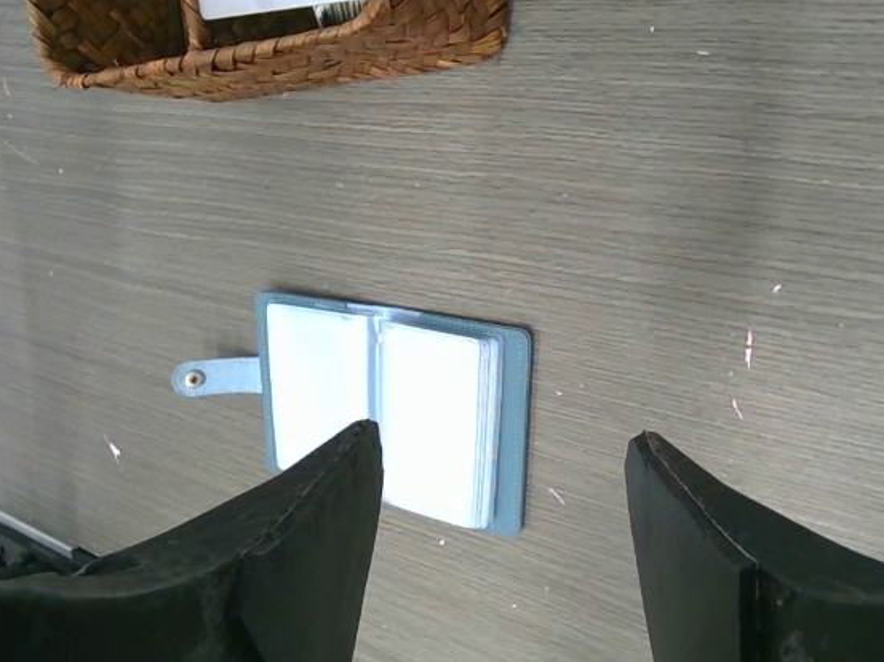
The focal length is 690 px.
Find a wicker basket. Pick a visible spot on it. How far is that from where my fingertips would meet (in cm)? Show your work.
Where the fingertips would meet: at (502, 438), depth ~ 14.9 cm
Wicker basket: at (125, 35), depth ~ 32.3 cm
Forward = object depth - fingertip depth = 32.3 - 14.9 = 17.4 cm
Right of the fingertips ~ -18.2 cm
Down from the fingertips ~ -17.0 cm
Total distance = sqrt(forward**2 + right**2 + down**2) = sqrt(17.4**2 + (-18.2)**2 + (-17.0)**2) = 30.4 cm
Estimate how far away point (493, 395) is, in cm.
31.7
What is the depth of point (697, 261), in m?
0.273
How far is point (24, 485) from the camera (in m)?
0.550
